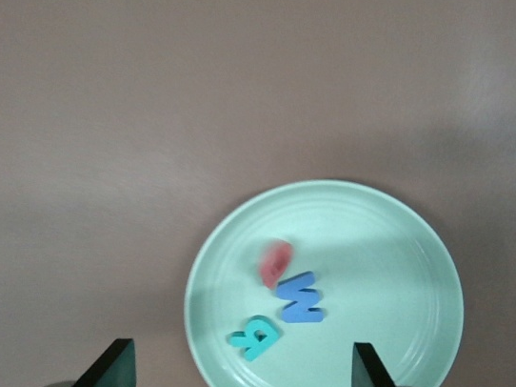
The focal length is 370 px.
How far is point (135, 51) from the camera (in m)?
0.277
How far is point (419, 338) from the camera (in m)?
0.279
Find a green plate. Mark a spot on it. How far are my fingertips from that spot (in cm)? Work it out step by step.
Where the fingertips would meet: at (244, 360), depth ≈ 16.4 cm
Green plate: at (388, 285), depth ≈ 28.0 cm
Ahead = object depth - fingertip depth = 28.0 - 16.4 = 11.6 cm
Right of the fingertips ≈ 10.2 cm
Down from the fingertips ≈ -1.3 cm
Total distance = √(ahead² + right² + down²) = √(11.6² + 10.2² + (-1.3)²) = 15.5 cm
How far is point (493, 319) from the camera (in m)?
0.286
